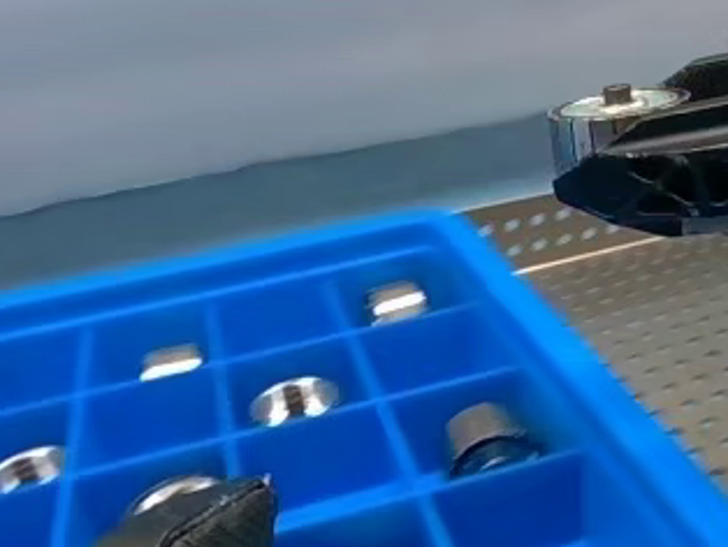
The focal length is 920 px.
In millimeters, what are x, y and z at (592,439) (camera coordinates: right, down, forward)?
(66, 48, 257)

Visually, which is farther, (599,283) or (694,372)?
(599,283)

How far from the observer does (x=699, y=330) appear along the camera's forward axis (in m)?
0.393

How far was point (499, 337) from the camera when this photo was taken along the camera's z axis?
33.2 centimetres

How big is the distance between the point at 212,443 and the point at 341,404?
0.061 meters

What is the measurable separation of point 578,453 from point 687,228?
94 mm

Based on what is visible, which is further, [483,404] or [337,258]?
[337,258]

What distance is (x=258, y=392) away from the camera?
340mm

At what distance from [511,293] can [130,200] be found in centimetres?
39.0

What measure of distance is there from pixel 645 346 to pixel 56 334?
0.781ft

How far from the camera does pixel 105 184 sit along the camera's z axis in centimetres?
66.3

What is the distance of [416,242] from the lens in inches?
15.79

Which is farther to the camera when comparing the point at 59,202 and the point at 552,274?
the point at 59,202

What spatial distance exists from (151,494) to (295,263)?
0.134m

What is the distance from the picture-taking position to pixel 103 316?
37.0 centimetres

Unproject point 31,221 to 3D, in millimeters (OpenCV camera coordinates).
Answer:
(-221, -33, 652)

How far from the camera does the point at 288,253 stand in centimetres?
38.7

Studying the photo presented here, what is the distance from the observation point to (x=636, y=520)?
23.4cm

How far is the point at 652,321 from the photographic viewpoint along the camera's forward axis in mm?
403

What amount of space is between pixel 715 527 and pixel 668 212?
76 millimetres

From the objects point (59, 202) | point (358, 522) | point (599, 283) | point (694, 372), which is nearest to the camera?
point (358, 522)

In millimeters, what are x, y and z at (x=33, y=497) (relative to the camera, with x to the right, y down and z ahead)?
(-99, 68, 284)

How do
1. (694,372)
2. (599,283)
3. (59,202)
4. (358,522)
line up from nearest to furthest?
(358,522) → (694,372) → (599,283) → (59,202)
